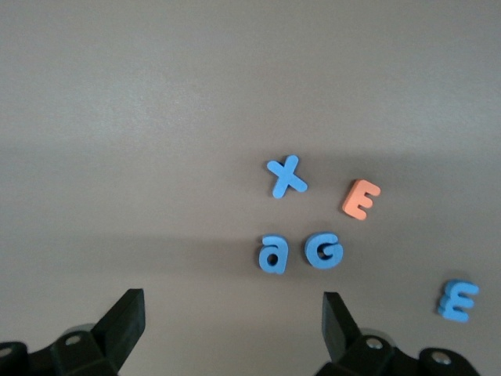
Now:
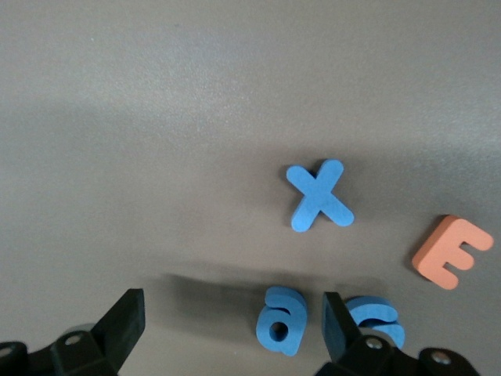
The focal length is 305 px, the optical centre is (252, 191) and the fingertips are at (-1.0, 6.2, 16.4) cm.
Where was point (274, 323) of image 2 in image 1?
[269, 255]
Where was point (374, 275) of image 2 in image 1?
[322, 218]
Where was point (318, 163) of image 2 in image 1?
[284, 158]
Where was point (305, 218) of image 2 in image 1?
[280, 190]
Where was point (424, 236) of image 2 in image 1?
[346, 192]
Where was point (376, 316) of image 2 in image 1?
[326, 241]
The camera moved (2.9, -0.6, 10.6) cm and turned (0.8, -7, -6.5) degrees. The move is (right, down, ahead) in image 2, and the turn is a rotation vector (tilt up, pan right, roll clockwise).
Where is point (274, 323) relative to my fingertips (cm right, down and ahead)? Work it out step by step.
In image 1: (269, 255)
Lens distortion: small
Corrected for the turn = (269, 255) rotated by (-0.8, 7, 6.5) degrees = (299, 264)
Parallax in y = 264 - 323 = -59 px
Pixels from centre = 264 - 191 = 73 px
Depth = (focal length · move down - pixels from centre · move ahead) / parallax = (305 · (-0.6) - 73 · 10.6) / (-59) = (-183 - 773.8) / (-59) = -956.8 / (-59) = 16.2 cm
Right of the camera = (x - centre x) · depth / focal length = (274 - 252) · 16.2 / 305 = 1.2 cm
Down from the camera = (y - centre y) · depth / focal length = (323 - 191) · 16.2 / 305 = 7.0 cm
Offset = (right, down, depth) - fingertips = (1.2, 7.0, 16.2) - (-1.0, 6.2, 16.4) = (2.2, 0.8, -0.2) cm
Would the fingertips close on that exact spot? maybe
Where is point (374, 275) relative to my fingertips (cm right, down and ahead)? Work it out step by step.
In image 1: (322, 218)
Lens distortion: small
Corrected for the turn = (322, 218) rotated by (-0.8, 7, 6.5) degrees = (359, 234)
Parallax in y = 234 - 275 = -41 px
Pixels from centre = 234 - 191 = 43 px
Depth = (focal length · move down - pixels from centre · move ahead) / parallax = (305 · (-0.6) - 43 · 10.6) / (-41) = (-183 - 455.8) / (-41) = -638.8 / (-41) = 15.6 cm
Right of the camera = (x - centre x) · depth / focal length = (374 - 252) · 15.6 / 305 = 6.2 cm
Down from the camera = (y - centre y) · depth / focal length = (275 - 191) · 15.6 / 305 = 4.3 cm
Offset = (right, down, depth) - fingertips = (6.2, 4.3, 15.6) - (-1.0, 6.2, 16.4) = (7.2, -1.9, -0.8) cm
Would the fingertips close on that exact spot? no
